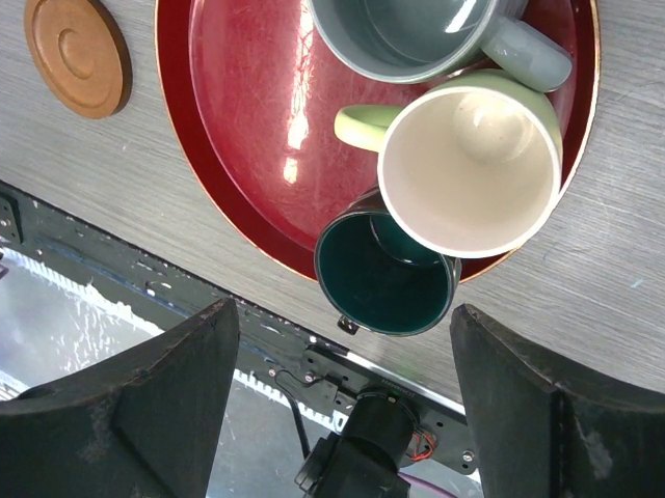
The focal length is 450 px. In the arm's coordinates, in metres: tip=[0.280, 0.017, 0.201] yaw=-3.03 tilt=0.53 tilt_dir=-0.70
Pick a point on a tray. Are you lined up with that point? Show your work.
Tray: at (259, 85)
Spot straight below the gripper: (423, 199)
Error right in the picture ~ -0.152 m
Error up in the picture ~ 0.038 m
Picture right, in the arm's axes = (cos(yaw), sin(yaw)) = (cos(-3.03), sin(-3.03)) = (-0.994, -0.111)
Picture up, in the arm's axes = (-sin(yaw), cos(yaw)) = (0.111, -0.994)
Move = error right * picture right + error up * picture up = -0.152 * (-0.994, -0.111) + 0.038 * (0.111, -0.994) = (0.155, -0.021) m
Goal = tip + move = (0.280, 0.017) + (0.155, -0.021) = (0.435, -0.004) m
Distance to move = sqrt(0.155**2 + (-0.021)**2) = 0.156 m
Lined up (within 0.02 m)? 0.156 >= 0.02, so no
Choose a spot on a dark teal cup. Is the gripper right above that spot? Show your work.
Dark teal cup: at (387, 280)
Spot straight below the gripper: (423, 199)
Error right in the picture ~ -0.035 m
Error up in the picture ~ -0.089 m
Picture right, in the arm's axes = (cos(yaw), sin(yaw)) = (cos(-3.03), sin(-3.03)) = (-0.994, -0.111)
Picture up, in the arm's axes = (-sin(yaw), cos(yaw)) = (0.111, -0.994)
Move = error right * picture right + error up * picture up = -0.035 * (-0.994, -0.111) + (-0.089) * (0.111, -0.994) = (0.025, 0.092) m
Goal = tip + move = (0.280, 0.017) + (0.025, 0.092) = (0.305, 0.109) m
Distance to move = sqrt(0.025**2 + 0.092**2) = 0.095 m
Lined up (within 0.02 m)? 0.095 >= 0.02, so no
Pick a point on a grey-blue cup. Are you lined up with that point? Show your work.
Grey-blue cup: at (405, 40)
Spot straight below the gripper: (423, 199)
Error right in the picture ~ -0.035 m
Error up in the picture ~ 0.071 m
Picture right, in the arm's axes = (cos(yaw), sin(yaw)) = (cos(-3.03), sin(-3.03)) = (-0.994, -0.111)
Picture up, in the arm's axes = (-sin(yaw), cos(yaw)) = (0.111, -0.994)
Move = error right * picture right + error up * picture up = -0.035 * (-0.994, -0.111) + 0.071 * (0.111, -0.994) = (0.043, -0.067) m
Goal = tip + move = (0.280, 0.017) + (0.043, -0.067) = (0.323, -0.050) m
Distance to move = sqrt(0.043**2 + (-0.067)**2) = 0.080 m
Lined up (within 0.02 m)? 0.080 >= 0.02, so no
